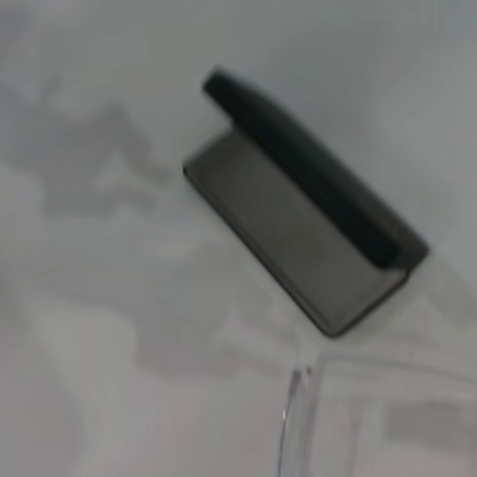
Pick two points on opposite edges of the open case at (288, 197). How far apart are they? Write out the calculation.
Physical span: about 8.7 cm
Endpoints: (244, 242), (332, 154)
Span in pixels = sqrt((332 - 244)^2 + (242 - 154)^2) = 124 px
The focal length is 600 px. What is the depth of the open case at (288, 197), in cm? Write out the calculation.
Depth = focal length * physical span / span in pixels = 600 * 8.7 / 124 = 42.1 cm
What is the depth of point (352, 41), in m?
0.457
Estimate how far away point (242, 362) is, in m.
0.383
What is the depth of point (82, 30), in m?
0.530
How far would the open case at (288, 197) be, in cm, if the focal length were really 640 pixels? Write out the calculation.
Depth = focal length * physical span / span in pixels = 640 * 8.7 / 124 = 44.9 cm
